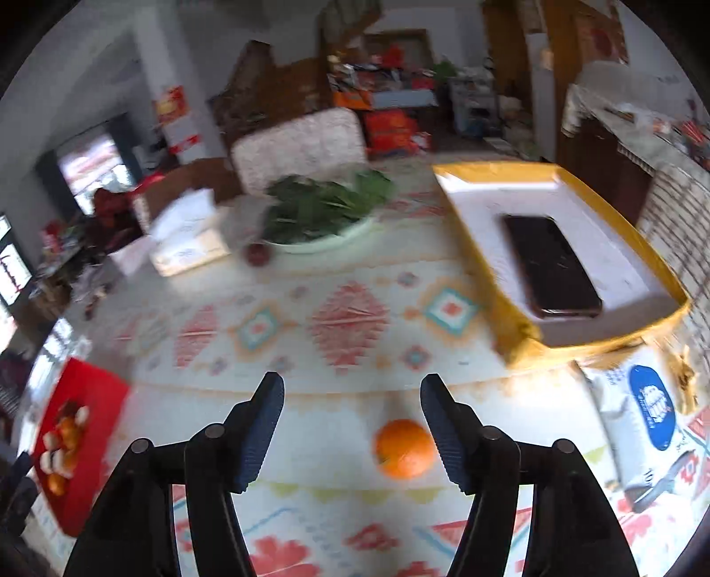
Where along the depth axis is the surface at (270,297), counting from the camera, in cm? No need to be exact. The surface at (270,297) sits about 30 cm away.
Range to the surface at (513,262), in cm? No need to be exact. Around 24 cm.
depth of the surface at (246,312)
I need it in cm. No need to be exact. The camera is 29 cm from the surface at (246,312).
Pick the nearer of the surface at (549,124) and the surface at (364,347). The closer one is the surface at (364,347).
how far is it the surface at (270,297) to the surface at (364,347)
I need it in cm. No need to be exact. It comes to 13 cm.
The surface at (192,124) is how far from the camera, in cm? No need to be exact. That's 179 cm.
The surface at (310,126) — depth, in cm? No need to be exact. Roughly 71 cm.
